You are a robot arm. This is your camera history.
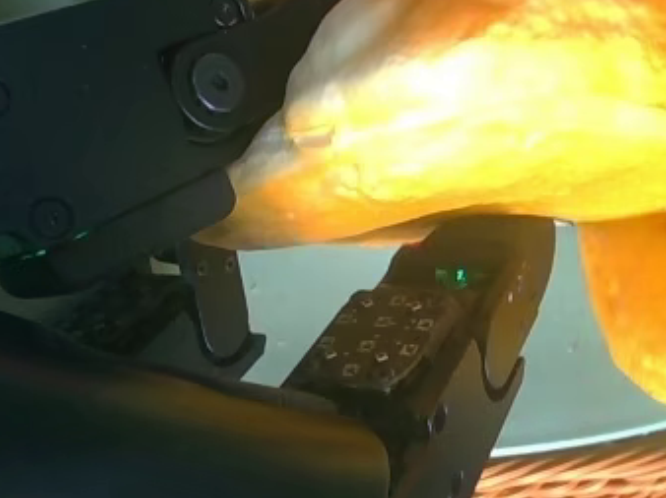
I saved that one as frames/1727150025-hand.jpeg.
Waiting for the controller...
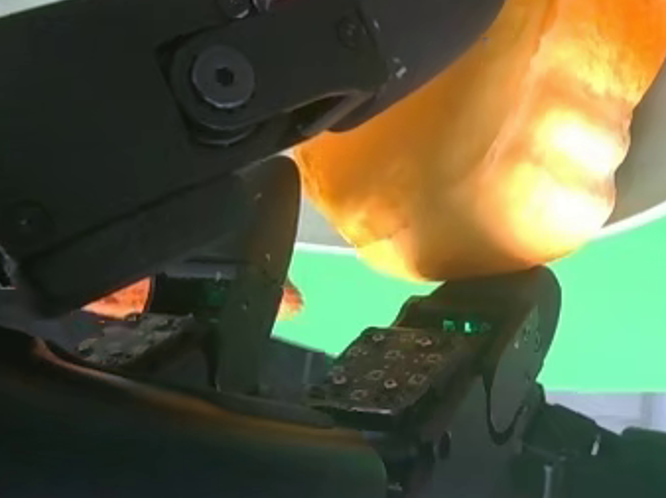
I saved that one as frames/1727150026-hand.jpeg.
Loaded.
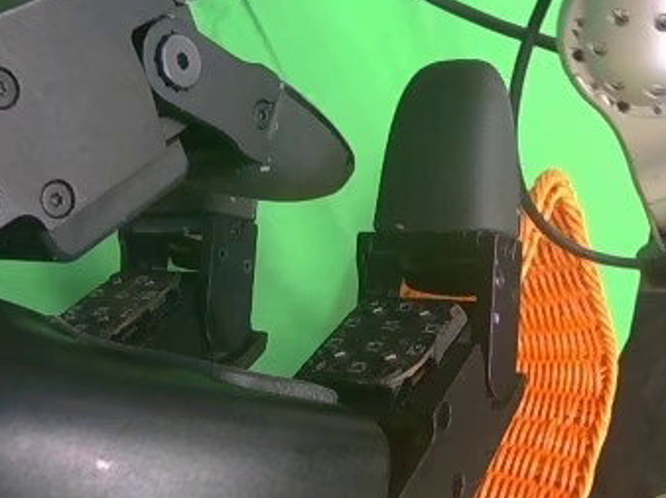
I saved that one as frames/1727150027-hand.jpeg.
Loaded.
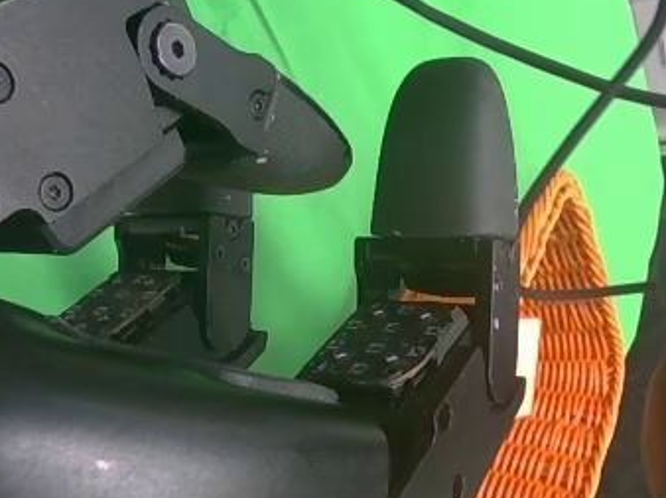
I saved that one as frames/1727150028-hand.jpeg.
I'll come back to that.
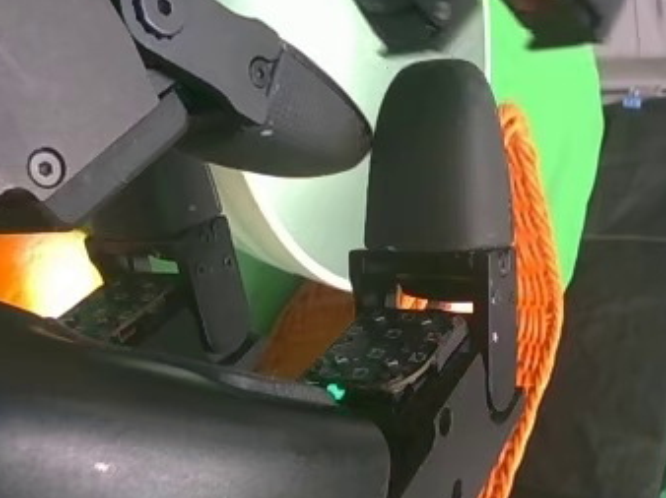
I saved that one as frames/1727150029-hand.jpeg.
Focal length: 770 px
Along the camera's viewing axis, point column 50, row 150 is 10.2 cm out.
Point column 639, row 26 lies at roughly 207.8 cm from the camera.
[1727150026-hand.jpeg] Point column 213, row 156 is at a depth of 8.2 cm.
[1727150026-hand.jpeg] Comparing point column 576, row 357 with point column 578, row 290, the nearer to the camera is point column 578, row 290.
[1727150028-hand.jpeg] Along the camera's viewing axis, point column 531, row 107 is 58.8 cm out.
